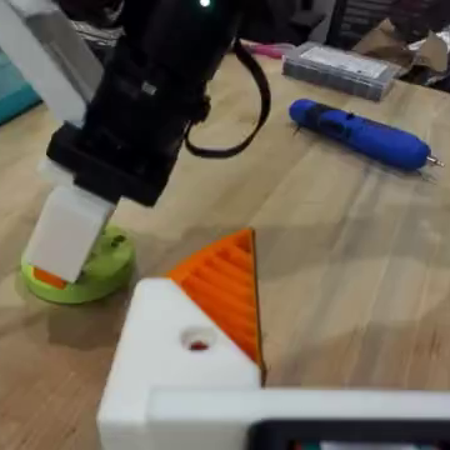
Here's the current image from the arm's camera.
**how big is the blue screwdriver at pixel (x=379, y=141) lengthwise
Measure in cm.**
Around 22.4 centimetres

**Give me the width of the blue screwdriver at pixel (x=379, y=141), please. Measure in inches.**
Around 1.8 inches

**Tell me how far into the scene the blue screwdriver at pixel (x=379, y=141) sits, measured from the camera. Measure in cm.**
Around 59.1 centimetres

